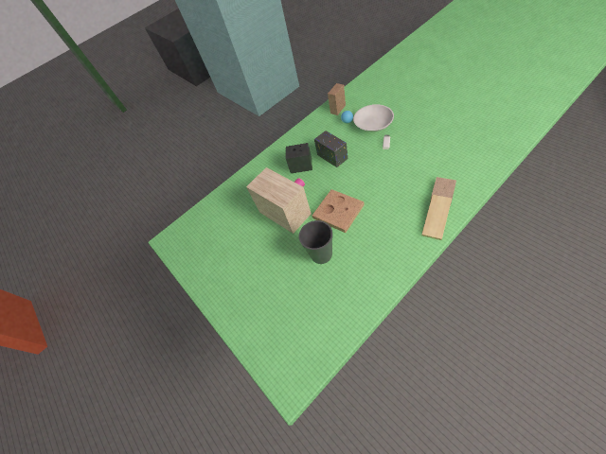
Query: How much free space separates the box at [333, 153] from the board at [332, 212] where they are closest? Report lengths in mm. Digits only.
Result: 83
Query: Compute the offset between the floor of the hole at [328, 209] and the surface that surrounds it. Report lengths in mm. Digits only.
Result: 11
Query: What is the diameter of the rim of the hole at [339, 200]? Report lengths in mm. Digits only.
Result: 26
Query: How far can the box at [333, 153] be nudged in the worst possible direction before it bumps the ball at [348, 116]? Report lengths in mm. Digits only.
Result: 93
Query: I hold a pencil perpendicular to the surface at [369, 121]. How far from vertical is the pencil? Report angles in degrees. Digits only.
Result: 2
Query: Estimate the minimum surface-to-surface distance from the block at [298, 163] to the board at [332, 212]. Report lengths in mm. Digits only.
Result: 97
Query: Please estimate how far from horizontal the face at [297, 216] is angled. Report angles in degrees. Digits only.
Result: 90
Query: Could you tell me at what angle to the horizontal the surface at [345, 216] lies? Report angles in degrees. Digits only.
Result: 1
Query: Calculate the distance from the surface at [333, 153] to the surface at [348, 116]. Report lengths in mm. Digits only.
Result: 170
